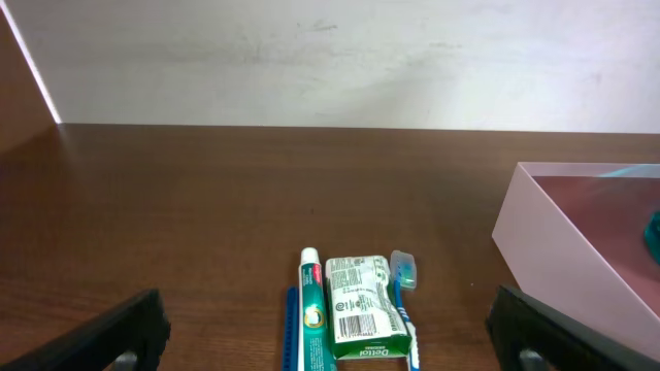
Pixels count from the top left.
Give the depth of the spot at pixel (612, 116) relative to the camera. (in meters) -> 0.593 m.
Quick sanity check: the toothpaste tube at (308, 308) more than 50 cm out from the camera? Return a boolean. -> False
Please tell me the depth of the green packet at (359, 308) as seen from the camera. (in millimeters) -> 250 mm.
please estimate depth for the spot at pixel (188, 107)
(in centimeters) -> 61.4 cm.
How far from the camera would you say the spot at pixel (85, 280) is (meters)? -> 0.314 m.
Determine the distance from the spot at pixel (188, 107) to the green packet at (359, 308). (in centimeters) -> 51.8 cm.
